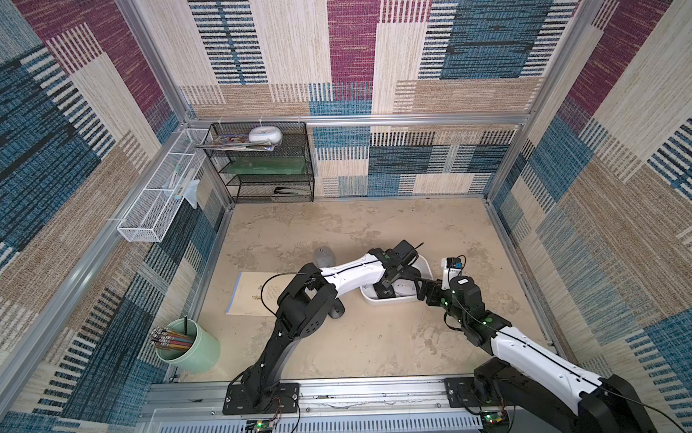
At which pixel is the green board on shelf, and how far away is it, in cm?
(265, 165), 98.6 cm
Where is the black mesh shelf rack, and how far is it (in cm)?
(262, 162), 109.0 cm
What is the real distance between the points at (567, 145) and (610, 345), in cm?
56.3
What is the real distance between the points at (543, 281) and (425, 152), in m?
0.627
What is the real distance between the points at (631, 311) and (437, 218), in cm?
63.8
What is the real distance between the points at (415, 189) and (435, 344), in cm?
66.6
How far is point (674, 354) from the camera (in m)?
0.567
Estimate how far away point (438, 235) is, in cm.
111.7
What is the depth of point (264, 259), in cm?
104.4
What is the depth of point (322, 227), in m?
1.133
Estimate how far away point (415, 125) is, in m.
1.008
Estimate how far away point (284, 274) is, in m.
0.506
